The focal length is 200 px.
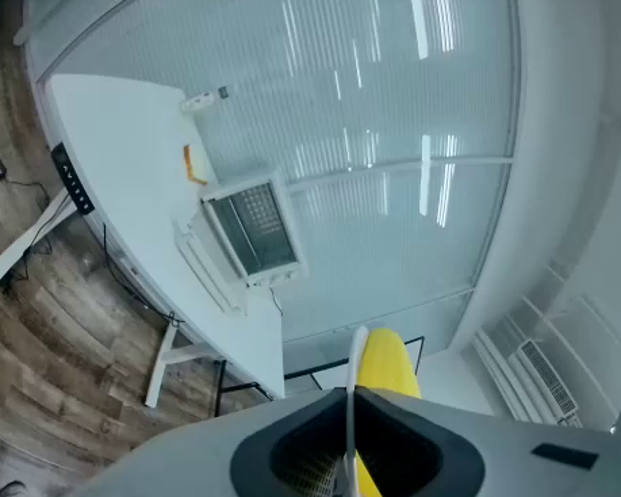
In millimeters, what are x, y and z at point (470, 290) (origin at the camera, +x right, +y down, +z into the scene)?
(1408, 325, 1459)

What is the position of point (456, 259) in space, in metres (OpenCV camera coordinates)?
(1.060, 0.043, 1.275)

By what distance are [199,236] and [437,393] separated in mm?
2886

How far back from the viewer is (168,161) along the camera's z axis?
551mm

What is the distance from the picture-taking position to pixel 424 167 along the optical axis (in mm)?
942

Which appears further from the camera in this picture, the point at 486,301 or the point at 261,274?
the point at 486,301

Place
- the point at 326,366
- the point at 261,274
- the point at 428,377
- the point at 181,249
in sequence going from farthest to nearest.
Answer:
the point at 428,377 > the point at 326,366 > the point at 261,274 > the point at 181,249

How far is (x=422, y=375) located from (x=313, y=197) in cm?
255.5

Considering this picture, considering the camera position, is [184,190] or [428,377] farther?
[428,377]

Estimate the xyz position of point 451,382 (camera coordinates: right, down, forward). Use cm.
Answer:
(178.9, 167.8, 187.5)

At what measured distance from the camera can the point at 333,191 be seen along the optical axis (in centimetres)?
99.0

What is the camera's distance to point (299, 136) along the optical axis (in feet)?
2.79

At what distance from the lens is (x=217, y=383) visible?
1.39 m

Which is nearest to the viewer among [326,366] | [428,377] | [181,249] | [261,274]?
[181,249]

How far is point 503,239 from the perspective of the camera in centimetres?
116.7

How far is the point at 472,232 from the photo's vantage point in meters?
1.17

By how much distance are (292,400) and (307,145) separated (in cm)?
94.7

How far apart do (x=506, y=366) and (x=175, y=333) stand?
10.332ft

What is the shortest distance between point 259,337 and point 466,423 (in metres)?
0.88

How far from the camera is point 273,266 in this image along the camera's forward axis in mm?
846

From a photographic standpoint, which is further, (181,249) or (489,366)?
(489,366)

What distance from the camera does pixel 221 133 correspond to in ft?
2.67

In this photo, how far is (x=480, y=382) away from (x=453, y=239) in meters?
2.25
